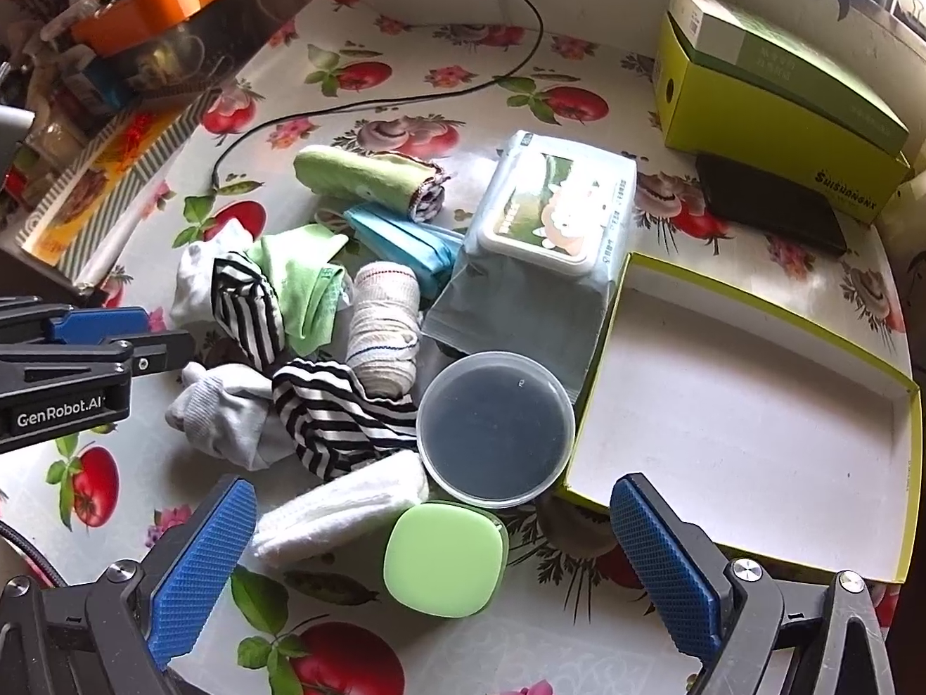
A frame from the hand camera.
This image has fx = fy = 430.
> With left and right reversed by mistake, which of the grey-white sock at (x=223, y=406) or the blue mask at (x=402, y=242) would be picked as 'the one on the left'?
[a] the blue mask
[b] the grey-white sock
[a]
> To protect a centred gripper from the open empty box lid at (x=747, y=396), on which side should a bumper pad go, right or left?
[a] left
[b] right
[b]
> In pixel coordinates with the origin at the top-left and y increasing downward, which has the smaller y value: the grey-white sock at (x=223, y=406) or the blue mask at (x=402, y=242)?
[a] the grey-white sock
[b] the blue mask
[b]
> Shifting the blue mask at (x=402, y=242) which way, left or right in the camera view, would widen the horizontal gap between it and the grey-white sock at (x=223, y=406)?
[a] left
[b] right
[b]
